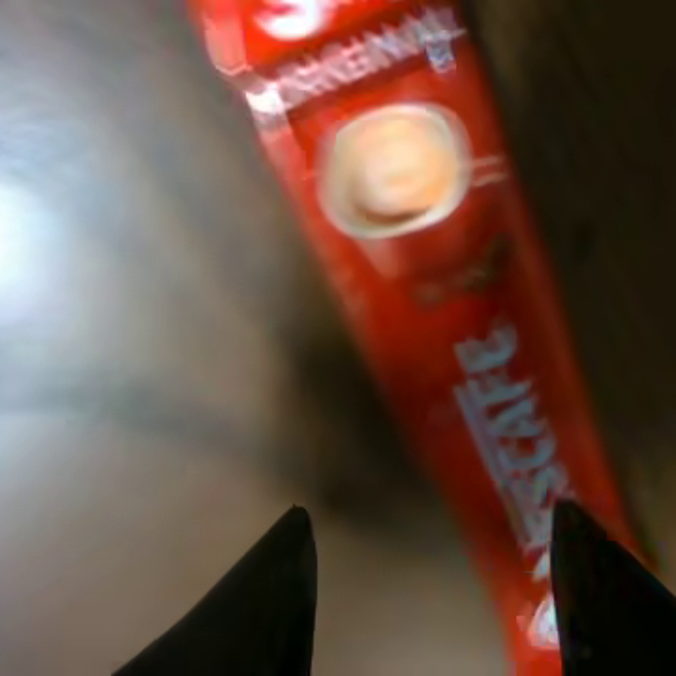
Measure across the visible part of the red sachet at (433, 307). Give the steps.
Actual size ≈ 3.2 cm
Edges: (360, 344), (543, 253)
Size in the image = √((543 − 360)² + (344 − 253)²) = 204 px
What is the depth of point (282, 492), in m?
0.104
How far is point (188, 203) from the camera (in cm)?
8.4
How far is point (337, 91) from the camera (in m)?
0.078
